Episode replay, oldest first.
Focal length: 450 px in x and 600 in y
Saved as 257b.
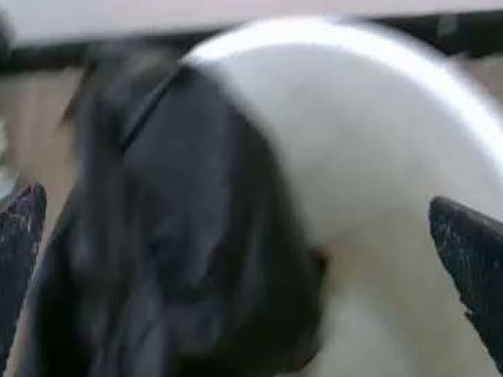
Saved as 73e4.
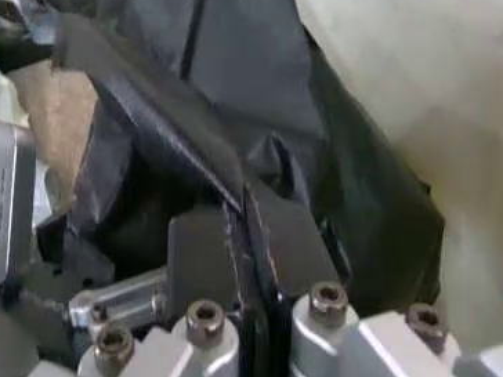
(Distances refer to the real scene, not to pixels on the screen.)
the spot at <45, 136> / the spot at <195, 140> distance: 57.4 cm
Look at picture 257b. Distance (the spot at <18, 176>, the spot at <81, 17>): 20.1 cm
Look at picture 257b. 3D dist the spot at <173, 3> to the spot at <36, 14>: 20.9 cm
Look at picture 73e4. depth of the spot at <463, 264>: 40.5 cm
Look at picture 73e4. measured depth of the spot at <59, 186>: 58.4 cm
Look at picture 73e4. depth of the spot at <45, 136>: 62.6 cm
